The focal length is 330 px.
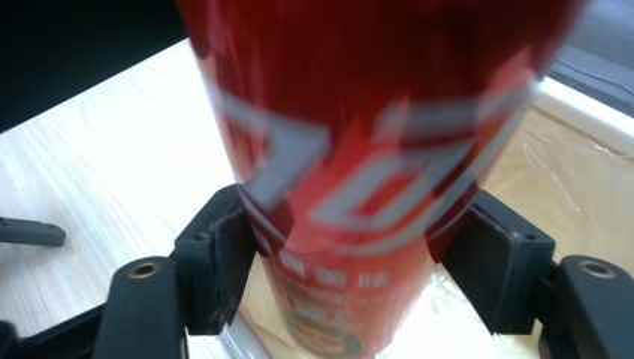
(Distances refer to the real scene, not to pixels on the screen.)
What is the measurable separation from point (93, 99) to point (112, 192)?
14.3 cm

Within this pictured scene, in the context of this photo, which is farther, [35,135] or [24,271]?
[35,135]

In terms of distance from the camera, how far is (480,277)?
77mm

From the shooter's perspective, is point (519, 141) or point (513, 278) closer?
point (513, 278)

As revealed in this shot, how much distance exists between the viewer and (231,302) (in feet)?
0.261

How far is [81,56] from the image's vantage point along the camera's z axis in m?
0.788

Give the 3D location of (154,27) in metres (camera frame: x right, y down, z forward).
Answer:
(-0.450, -0.422, 0.897)

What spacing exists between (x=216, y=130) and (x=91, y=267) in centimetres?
16.1

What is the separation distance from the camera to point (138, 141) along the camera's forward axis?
1.085 ft

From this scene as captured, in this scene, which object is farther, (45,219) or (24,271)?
(45,219)

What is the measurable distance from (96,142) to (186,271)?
33.6cm

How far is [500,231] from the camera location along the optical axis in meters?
0.071

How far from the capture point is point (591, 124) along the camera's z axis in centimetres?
13.0

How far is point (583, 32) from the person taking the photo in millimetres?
1399

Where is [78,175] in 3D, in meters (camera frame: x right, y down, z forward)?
(-0.229, -0.003, 0.311)

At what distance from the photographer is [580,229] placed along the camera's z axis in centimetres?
15.6

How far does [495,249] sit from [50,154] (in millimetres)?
404

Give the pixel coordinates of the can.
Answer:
(359, 150)
